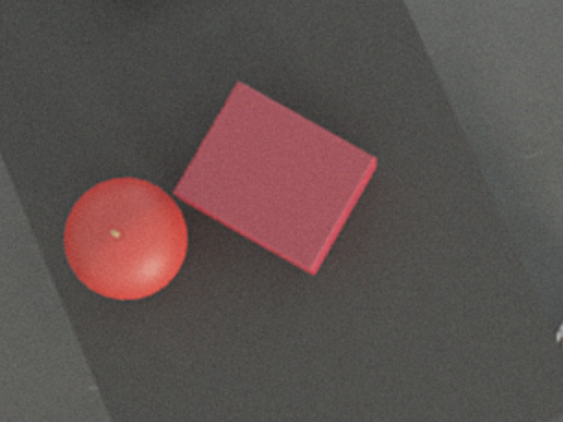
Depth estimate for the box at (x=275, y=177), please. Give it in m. That's 0.811 m.
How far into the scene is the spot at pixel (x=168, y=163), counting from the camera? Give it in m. Depth: 0.857 m.
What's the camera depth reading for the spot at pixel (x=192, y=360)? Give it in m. Depth: 0.846 m.
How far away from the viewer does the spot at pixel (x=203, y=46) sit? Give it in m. It's roughly 0.861 m from the lens.
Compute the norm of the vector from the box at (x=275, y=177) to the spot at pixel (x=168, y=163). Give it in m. 0.074 m or so.
